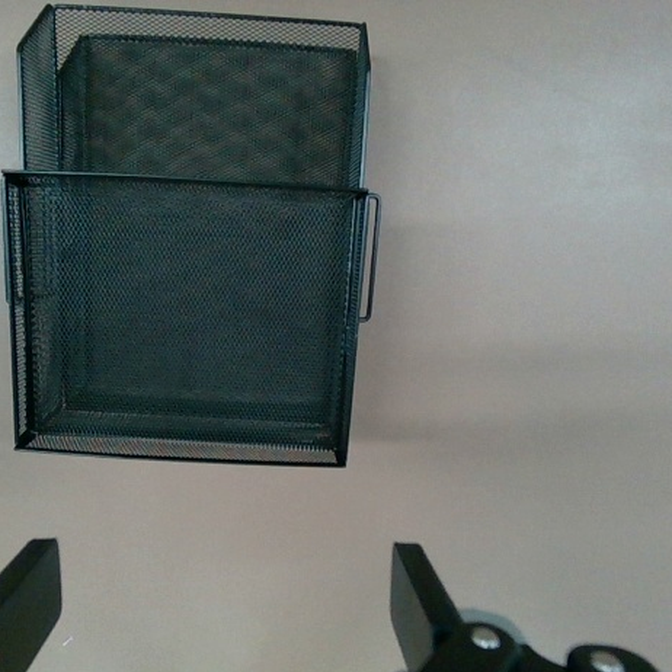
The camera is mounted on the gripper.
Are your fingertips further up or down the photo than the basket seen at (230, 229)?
down
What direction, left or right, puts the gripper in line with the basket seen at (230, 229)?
left
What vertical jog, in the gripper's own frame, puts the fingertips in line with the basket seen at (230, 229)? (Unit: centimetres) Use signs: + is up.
12.9
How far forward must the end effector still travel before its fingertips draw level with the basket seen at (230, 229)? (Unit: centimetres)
36.5
